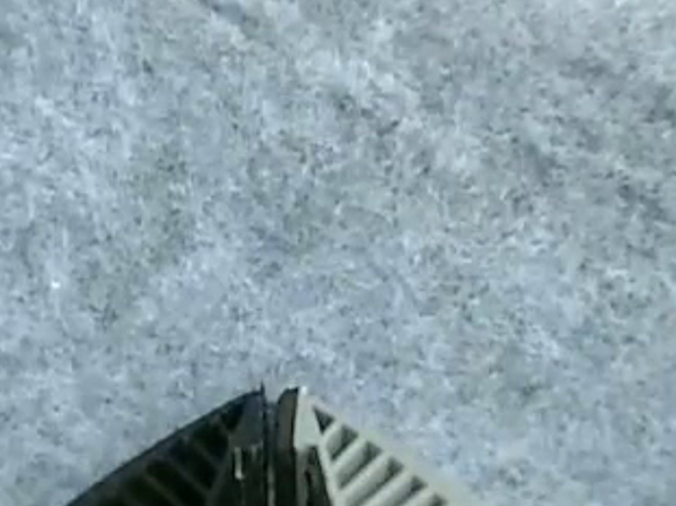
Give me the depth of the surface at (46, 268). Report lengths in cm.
roughly 11.7 centimetres
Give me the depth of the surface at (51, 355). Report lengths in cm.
roughly 11.8 centimetres
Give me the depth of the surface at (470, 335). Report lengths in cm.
roughly 12.2 centimetres
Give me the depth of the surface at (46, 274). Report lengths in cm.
roughly 11.7 centimetres
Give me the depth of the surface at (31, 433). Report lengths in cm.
roughly 11.8 centimetres
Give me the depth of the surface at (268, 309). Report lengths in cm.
roughly 12.0 centimetres
